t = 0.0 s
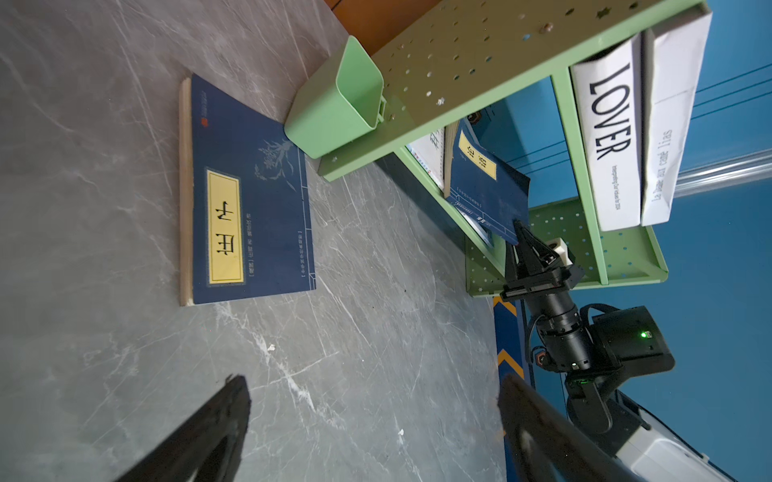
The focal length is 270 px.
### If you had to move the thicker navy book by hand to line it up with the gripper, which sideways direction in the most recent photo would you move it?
Right.

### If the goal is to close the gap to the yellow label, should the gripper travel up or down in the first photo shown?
Up.

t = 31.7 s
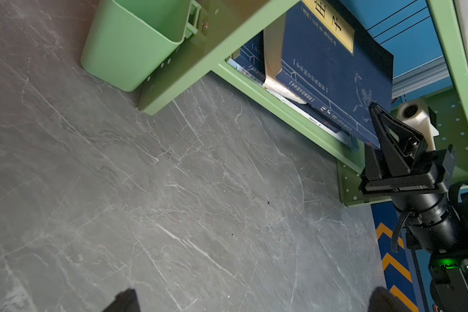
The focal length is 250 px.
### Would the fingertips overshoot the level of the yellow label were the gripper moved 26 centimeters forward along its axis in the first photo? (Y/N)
Y.

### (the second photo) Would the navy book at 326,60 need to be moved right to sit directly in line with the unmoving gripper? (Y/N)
N.

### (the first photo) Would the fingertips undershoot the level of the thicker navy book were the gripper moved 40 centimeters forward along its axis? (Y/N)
N.

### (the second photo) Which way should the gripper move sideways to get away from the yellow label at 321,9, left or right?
Left.

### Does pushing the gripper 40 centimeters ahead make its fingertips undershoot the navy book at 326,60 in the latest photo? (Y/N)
N.

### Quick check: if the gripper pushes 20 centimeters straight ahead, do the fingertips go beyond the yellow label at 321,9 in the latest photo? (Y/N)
N.

